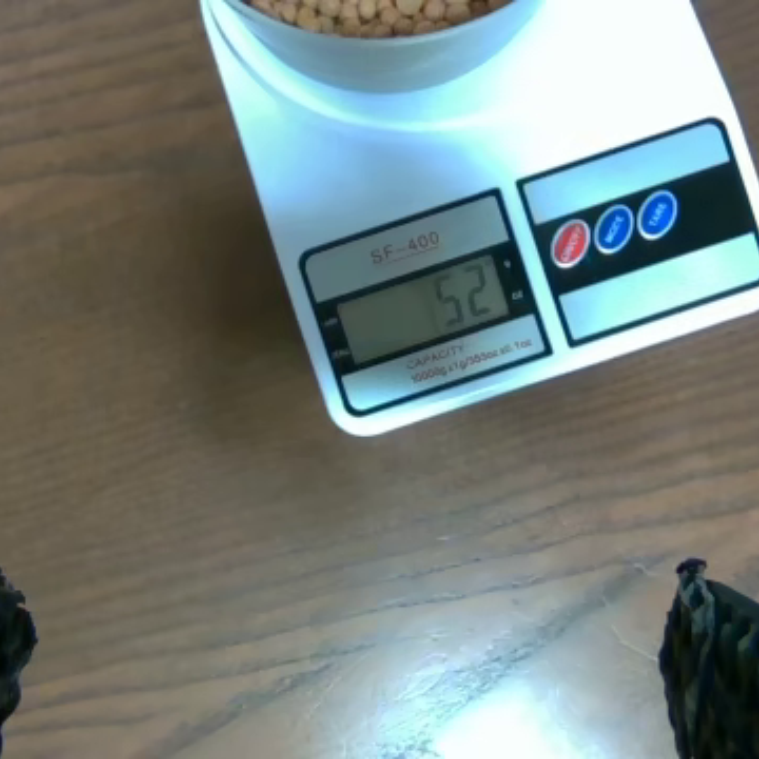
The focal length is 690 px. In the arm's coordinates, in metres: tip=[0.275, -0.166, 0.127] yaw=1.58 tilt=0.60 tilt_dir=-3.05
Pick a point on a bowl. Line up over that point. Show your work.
Bowl: at (397, 64)
Where the gripper would land: (366, 539)
Error right in the image ≈ 0.009 m
Error up in the image ≈ 0.131 m
Image right, in the arm's axes = (cos(yaw), sin(yaw)) = (cos(1.58), sin(1.58)) = (-0.009, 1.000)
Image up, in the arm's axes = (-sin(yaw), cos(yaw)) = (-1.000, -0.009)
Move = error right × image right + error up × image up = 0.009 × (-0.009, 1.000) + 0.131 × (-1.000, -0.009) = (-0.131, 0.008) m
Target = tip + move = (0.275, -0.166) + (-0.131, 0.008) = (0.144, -0.158) m
Length of the move = √((-0.131)² + 0.008²) = 0.131 m
Lined up before moving (within 0.02 m)? 0.131 ≥ 0.02, so no
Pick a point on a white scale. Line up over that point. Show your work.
White scale: at (519, 213)
Where the gripper would land: (366, 539)
Error right in the image ≈ 0.049 m
Error up in the image ≈ 0.104 m
Image right, in the arm's axes = (cos(yaw), sin(yaw)) = (cos(1.58), sin(1.58)) = (-0.009, 1.000)
Image up, in the arm's axes = (-sin(yaw), cos(yaw)) = (-1.000, -0.009)
Move = error right × image right + error up × image up = 0.049 × (-0.009, 1.000) + 0.104 × (-1.000, -0.009) = (-0.104, 0.048) m
Target = tip + move = (0.275, -0.166) + (-0.104, 0.048) = (0.171, -0.118) m
Length of the move = √((-0.104)² + 0.048²) = 0.115 m
Lined up before moving (within 0.02 m)? 0.115 ≥ 0.02, so no
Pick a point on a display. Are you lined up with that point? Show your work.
Display: at (439, 304)
Where the gripper would land: (366, 539)
Error right in the image ≈ 0.024 m
Error up in the image ≈ 0.075 m
Image right, in the arm's axes = (cos(yaw), sin(yaw)) = (cos(1.58), sin(1.58)) = (-0.009, 1.000)
Image up, in the arm's axes = (-sin(yaw), cos(yaw)) = (-1.000, -0.009)
Move = error right × image right + error up × image up = 0.024 × (-0.009, 1.000) + 0.075 × (-1.000, -0.009) = (-0.075, 0.023) m
Target = tip + move = (0.275, -0.166) + (-0.075, 0.023) = (0.200, -0.143) m
Length of the move = √((-0.075)² + 0.023²) = 0.078 m
Lined up (within 0.02 m)? 0.078 ≥ 0.02, so no
